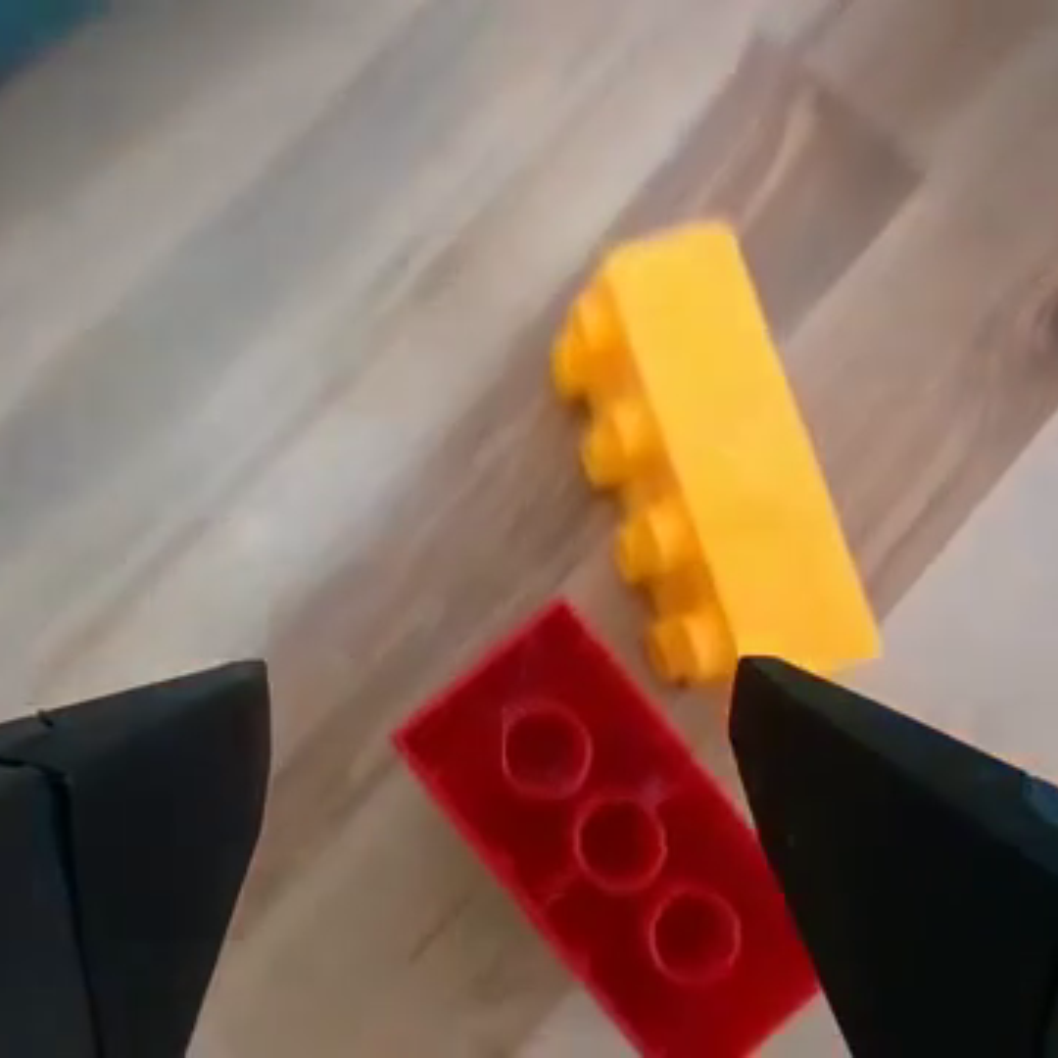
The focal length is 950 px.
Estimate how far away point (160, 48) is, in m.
0.174
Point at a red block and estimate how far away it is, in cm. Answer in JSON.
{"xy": [574, 792], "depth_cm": 13.8}
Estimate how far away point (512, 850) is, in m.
0.140
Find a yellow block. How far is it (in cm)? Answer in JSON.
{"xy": [733, 542], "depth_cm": 13.5}
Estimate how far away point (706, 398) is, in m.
0.137
